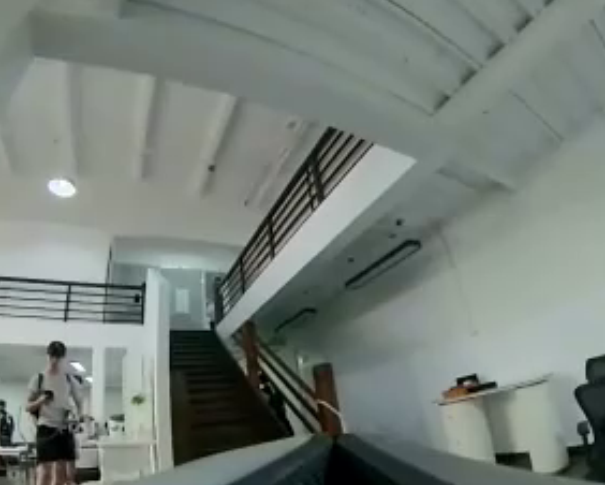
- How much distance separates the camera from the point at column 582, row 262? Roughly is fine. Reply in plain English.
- Somewhere near 2.0 metres.
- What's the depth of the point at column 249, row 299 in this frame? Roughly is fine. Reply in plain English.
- The camera is 4.7 metres from the point at column 249, row 299.
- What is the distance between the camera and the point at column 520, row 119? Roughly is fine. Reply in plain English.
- Depth: 2.1 metres.
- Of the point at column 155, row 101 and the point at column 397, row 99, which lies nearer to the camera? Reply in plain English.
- The point at column 397, row 99 is in front.
